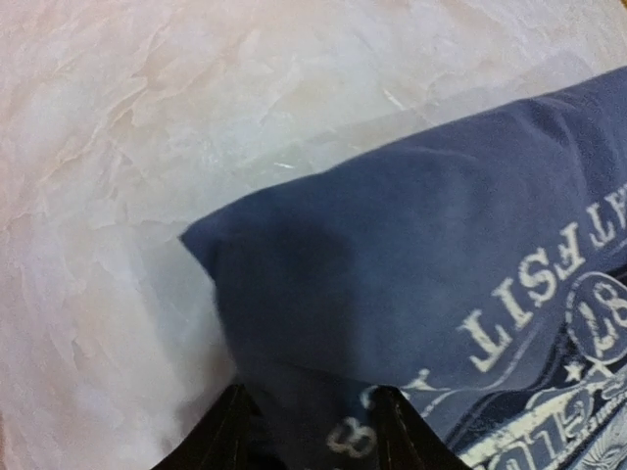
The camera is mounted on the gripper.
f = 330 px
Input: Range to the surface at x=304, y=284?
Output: 10 centimeters
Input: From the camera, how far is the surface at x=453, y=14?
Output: 15 centimeters
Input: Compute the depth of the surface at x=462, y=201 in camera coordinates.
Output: 10 centimeters
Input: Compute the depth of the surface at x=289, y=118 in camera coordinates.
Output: 13 centimeters
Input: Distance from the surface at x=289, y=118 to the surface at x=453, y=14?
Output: 12 centimeters
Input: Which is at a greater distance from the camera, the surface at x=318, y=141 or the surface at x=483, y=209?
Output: the surface at x=318, y=141
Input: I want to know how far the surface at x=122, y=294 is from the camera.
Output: 12 centimeters
